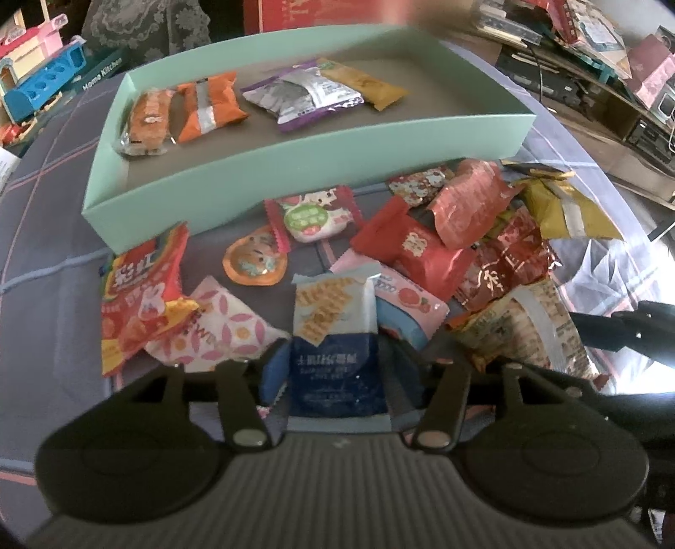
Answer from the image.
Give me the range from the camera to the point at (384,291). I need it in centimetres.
17.9 cm.

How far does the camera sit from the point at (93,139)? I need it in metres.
I'd say 0.266 m.

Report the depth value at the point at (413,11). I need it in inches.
Close to 22.3 in.

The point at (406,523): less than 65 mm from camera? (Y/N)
Y

